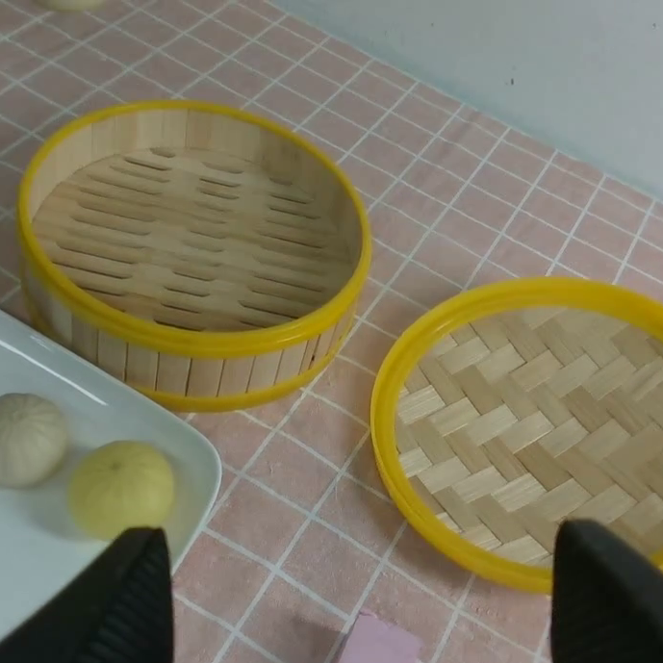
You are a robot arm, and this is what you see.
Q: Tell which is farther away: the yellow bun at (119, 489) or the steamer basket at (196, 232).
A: the steamer basket
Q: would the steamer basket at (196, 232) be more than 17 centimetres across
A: yes
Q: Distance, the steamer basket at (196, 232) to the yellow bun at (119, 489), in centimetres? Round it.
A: approximately 22 centimetres
